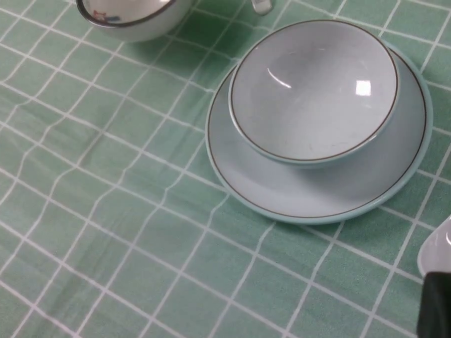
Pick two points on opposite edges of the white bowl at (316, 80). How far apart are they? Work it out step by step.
Actual size: about 12.8 cm
Edges: (234, 124), (394, 60)
Size in pixels = sqrt((394 - 234)^2 + (124 - 60)^2) = 172 px
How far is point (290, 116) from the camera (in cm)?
36.9
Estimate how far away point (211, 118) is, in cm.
38.5
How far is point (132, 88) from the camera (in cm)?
43.7
